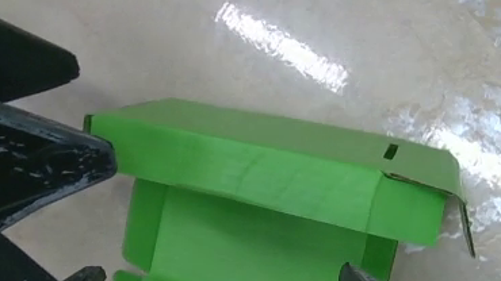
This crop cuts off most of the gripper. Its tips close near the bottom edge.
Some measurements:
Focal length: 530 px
| required lateral move for the bright green paper box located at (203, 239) | left |
